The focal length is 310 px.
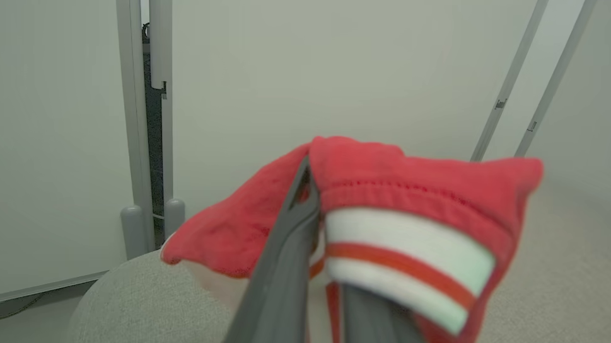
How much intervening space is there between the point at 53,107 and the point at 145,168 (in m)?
0.180

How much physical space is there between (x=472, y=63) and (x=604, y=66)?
1.118ft

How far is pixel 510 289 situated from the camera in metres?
0.468

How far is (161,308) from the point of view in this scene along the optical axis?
0.401 meters

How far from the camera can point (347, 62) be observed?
0.684m

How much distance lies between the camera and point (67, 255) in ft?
2.076

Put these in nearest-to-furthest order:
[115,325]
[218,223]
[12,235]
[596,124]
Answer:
[218,223] < [115,325] < [12,235] < [596,124]

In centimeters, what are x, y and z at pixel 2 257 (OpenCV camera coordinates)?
(-54.8, 15.6, 57.7)

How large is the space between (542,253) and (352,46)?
0.581m

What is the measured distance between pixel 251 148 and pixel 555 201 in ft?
2.716

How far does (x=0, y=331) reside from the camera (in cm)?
65.8

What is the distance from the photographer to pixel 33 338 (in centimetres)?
66.1

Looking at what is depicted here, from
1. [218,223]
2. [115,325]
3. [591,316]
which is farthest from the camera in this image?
[591,316]

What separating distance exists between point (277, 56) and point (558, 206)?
82.5 cm

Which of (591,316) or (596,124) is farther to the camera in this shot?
(596,124)

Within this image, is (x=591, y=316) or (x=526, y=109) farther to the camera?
(x=526, y=109)

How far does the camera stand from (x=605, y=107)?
74.1 cm

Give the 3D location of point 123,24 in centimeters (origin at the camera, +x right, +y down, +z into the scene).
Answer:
(-28.9, -23.4, 48.5)

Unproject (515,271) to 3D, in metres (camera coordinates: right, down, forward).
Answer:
(0.358, 0.173, 0.505)

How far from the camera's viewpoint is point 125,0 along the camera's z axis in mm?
471

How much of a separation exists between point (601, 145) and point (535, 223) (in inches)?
13.84

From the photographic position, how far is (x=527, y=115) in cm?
93.2
